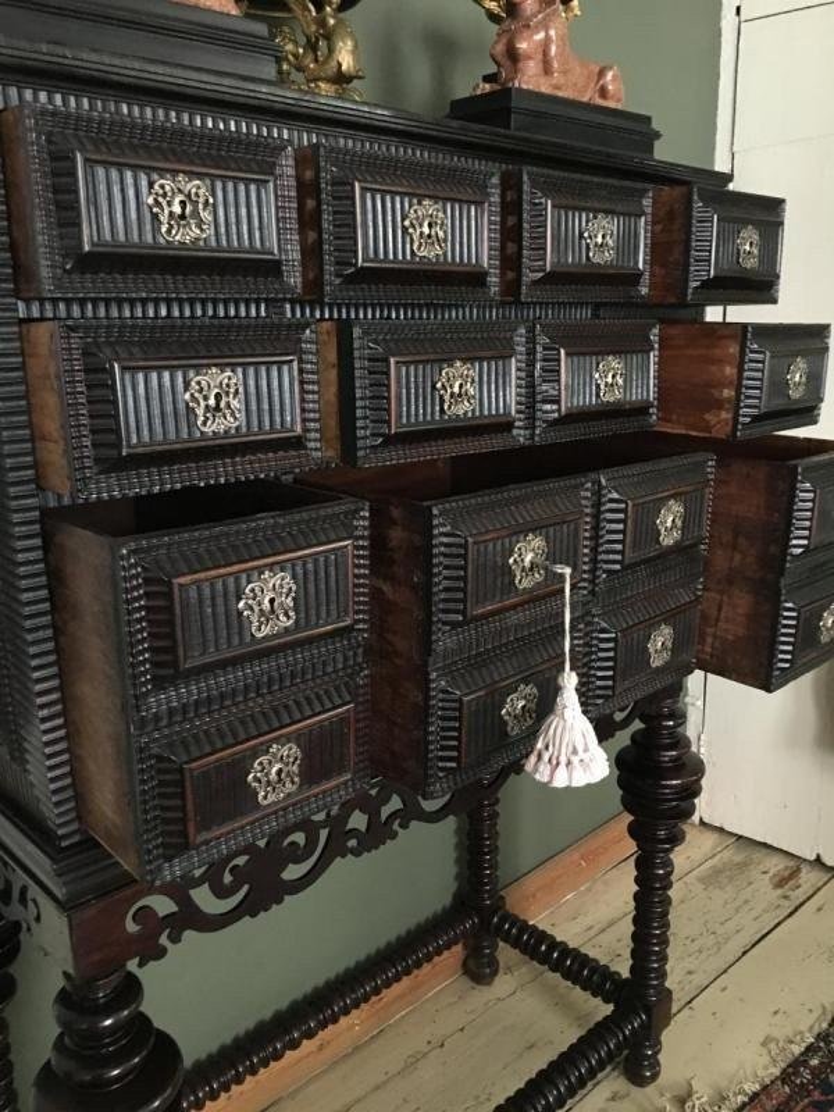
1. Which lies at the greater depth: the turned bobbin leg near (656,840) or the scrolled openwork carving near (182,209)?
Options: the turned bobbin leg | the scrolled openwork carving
the turned bobbin leg
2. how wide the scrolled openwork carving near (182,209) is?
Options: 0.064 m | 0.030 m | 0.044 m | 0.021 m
0.064 m
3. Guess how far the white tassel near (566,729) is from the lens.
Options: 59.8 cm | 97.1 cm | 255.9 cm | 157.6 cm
157.6 cm
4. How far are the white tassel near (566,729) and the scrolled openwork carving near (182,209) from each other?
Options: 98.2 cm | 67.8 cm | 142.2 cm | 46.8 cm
67.8 cm
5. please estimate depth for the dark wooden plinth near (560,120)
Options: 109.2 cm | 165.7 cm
165.7 cm
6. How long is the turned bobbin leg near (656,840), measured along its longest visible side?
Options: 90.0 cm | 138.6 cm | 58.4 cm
58.4 cm
